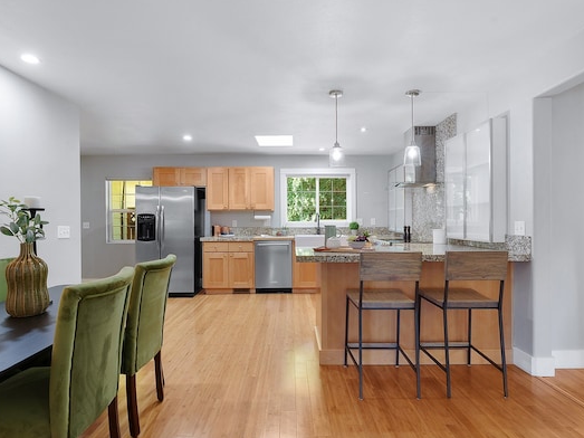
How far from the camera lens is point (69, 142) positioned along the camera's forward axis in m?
3.58

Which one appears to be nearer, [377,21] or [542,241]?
[377,21]

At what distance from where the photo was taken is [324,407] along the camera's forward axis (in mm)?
2215

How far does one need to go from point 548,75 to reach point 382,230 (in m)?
4.06

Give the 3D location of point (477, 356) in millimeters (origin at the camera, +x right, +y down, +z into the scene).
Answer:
(1533, 1141, 2915)

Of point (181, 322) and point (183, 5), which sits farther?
point (181, 322)

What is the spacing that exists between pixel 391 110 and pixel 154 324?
3190 mm

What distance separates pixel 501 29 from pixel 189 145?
4.41 m

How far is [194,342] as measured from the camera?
11.2 feet

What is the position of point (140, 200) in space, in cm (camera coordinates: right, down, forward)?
(-240, -29, 561)

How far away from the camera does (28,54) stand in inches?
102

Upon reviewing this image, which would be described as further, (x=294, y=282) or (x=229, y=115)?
(x=294, y=282)

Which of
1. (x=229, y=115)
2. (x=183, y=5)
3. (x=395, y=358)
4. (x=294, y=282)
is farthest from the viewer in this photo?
(x=294, y=282)

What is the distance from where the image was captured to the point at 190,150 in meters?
5.90

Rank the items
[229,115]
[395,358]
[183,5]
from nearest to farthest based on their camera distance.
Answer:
[183,5] < [395,358] < [229,115]

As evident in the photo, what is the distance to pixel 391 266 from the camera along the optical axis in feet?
7.87

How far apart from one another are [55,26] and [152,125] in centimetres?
227

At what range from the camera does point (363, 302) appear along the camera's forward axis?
7.96 feet

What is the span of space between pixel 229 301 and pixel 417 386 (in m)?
3.33

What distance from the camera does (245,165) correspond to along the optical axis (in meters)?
6.31

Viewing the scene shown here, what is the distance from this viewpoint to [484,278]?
2.41 m

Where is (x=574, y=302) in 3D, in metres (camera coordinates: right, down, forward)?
(2.22, 0.65, 2.77)

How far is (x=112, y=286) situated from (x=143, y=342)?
783 mm
